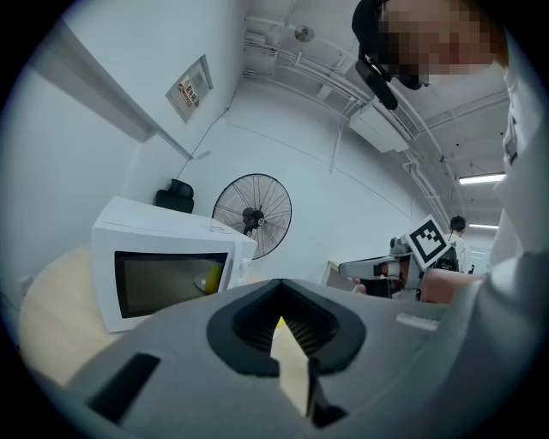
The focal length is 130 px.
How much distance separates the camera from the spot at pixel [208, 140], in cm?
142.1 cm
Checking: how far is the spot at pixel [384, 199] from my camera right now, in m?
2.107 m
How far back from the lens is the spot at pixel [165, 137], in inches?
32.9 in
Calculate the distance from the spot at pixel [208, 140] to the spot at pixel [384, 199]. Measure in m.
3.154 m
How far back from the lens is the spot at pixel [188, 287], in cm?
26.7 cm
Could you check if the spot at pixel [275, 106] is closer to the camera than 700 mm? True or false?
False
